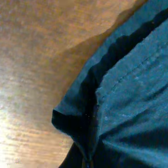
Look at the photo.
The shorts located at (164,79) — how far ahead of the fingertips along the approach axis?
1.1 centimeters

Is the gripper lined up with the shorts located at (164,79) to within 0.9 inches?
nope

